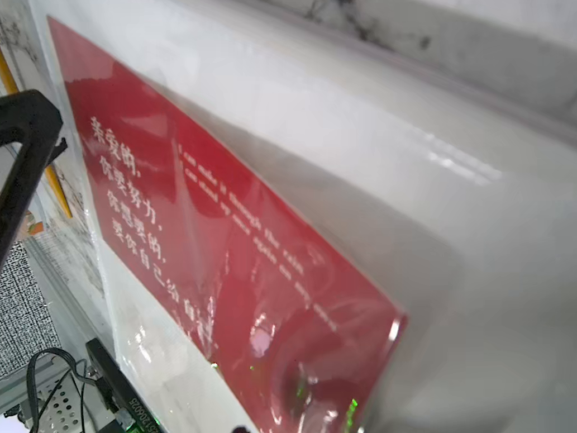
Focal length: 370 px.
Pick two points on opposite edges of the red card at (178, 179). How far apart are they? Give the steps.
True span: about 14.4 cm
Edge pixels: (57, 22), (357, 410)
Span in pixels = sqrt((357 - 57)^2 + (410 - 22)^2) = 490 px
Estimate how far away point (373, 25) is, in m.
0.061
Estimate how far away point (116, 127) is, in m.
0.120
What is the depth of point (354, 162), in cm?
6.4
